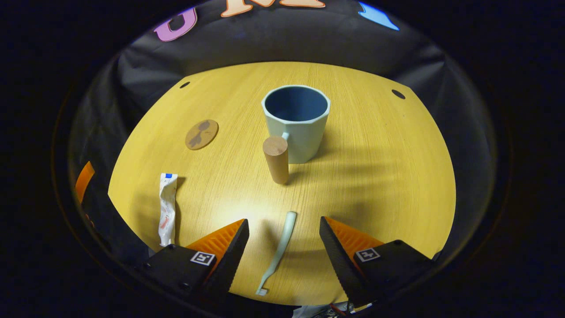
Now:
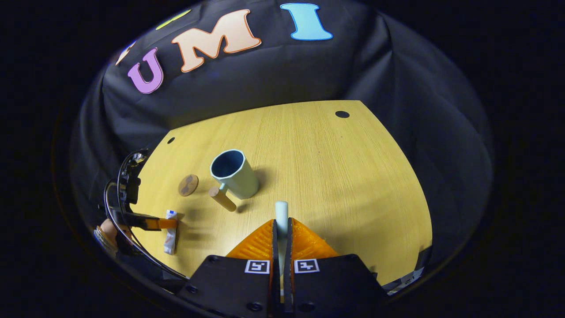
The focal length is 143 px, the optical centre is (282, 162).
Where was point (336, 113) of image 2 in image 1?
[392, 91]
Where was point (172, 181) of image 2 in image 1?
[178, 127]
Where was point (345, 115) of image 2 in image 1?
[401, 96]
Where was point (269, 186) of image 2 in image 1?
[333, 150]
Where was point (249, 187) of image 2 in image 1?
[314, 146]
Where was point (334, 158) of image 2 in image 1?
[400, 136]
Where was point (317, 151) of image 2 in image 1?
[383, 122]
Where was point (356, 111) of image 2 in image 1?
[409, 96]
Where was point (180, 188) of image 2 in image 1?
[188, 137]
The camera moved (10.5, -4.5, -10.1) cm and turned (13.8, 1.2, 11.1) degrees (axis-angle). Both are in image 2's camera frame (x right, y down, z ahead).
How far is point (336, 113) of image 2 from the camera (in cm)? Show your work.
Match in image 1: (392, 91)
Lens distortion: too large to triangulate
Depth ≈ 48.2 cm
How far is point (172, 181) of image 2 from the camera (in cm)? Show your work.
Match in image 1: (178, 127)
Lens distortion: too large to triangulate
Depth ≈ 38.5 cm
